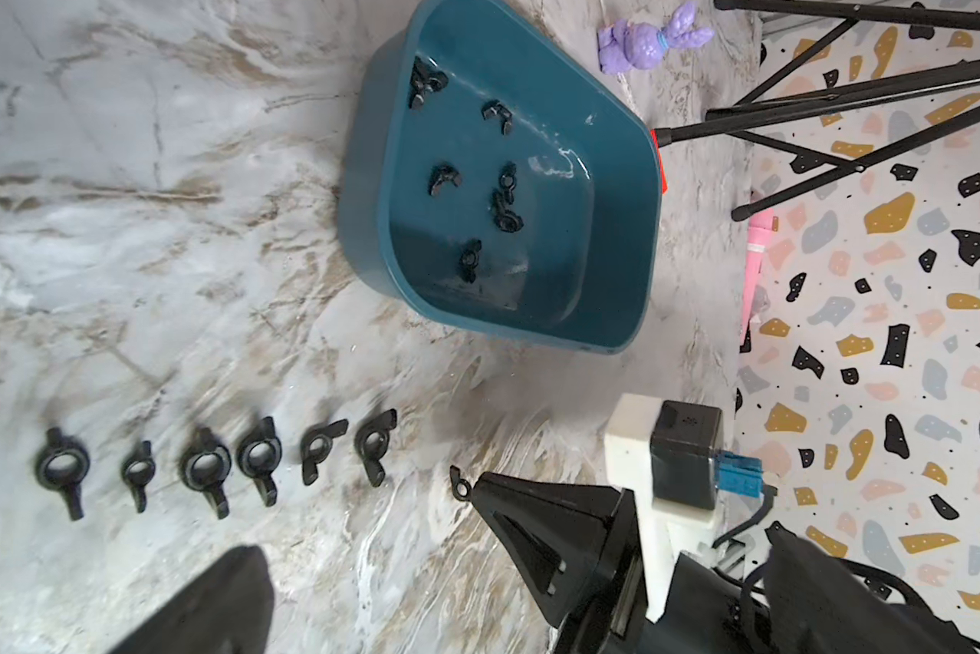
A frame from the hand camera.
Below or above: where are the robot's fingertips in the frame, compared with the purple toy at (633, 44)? below
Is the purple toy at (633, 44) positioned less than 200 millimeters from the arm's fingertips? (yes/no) no
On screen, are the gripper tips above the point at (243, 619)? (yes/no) yes
